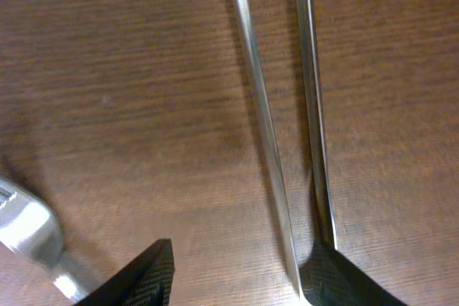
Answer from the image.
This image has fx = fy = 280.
* **required lateral move for the fork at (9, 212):** left
* **TCP to the fork along tool axis:** 3.7cm
